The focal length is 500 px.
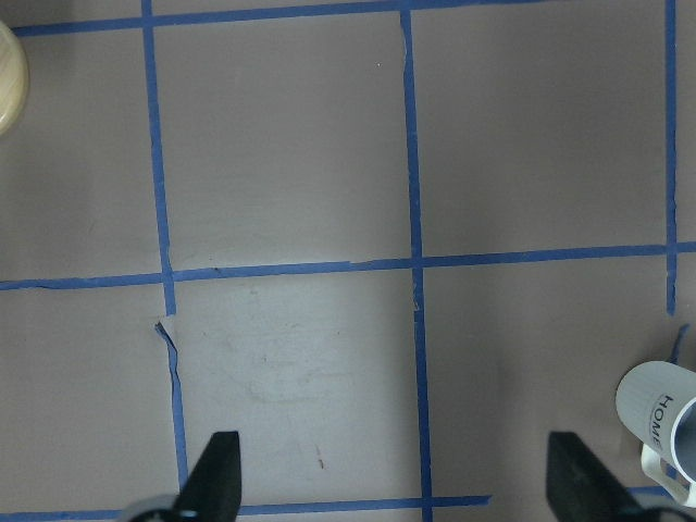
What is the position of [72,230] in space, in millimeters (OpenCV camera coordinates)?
(-270, -29, 484)

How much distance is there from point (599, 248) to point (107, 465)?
0.527 metres

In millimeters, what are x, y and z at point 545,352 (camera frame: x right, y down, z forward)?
(186, 90, 486)

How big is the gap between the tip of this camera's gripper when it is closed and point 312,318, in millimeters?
330

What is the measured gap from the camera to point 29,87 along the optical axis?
1.551 ft

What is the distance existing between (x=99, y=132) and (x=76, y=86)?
0.047 m

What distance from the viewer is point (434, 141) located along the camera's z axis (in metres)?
0.471

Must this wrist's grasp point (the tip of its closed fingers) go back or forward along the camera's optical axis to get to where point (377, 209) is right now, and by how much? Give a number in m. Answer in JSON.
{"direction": "forward", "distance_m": 0.317}

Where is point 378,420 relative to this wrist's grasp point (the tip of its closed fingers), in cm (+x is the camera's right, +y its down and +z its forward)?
(1.4, 9.9, 33.3)

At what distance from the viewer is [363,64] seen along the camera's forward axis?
1.531 ft

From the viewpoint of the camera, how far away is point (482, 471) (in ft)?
1.628

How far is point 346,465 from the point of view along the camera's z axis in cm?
49.8

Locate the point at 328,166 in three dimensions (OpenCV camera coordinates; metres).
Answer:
(-0.022, -0.088, 0.475)

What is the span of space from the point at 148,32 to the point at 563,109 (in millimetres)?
393

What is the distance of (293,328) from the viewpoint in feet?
1.601

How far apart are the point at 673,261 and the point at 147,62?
0.531m

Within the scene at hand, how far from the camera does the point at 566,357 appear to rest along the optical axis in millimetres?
486

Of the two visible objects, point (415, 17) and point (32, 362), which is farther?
point (32, 362)

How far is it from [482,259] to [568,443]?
0.354m

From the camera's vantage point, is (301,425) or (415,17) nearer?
(415,17)

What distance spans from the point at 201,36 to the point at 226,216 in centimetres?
16.8

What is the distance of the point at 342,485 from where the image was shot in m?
0.499

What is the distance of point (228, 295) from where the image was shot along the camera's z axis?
486 millimetres

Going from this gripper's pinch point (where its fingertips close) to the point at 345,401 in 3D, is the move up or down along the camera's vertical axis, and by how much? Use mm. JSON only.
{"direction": "down", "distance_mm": 80}
